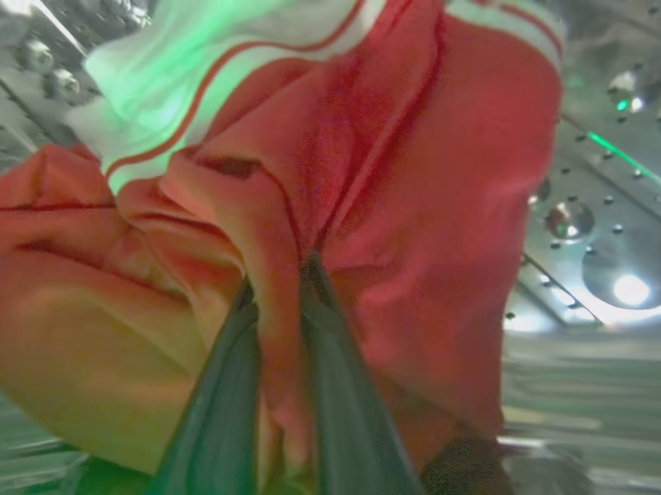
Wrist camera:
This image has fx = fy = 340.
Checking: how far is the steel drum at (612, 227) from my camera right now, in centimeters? 25.1
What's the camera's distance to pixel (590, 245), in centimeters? 25.7
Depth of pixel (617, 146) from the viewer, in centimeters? 23.5
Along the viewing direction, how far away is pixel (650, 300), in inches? 9.9
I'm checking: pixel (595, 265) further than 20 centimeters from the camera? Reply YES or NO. YES
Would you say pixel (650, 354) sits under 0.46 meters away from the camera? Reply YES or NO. YES
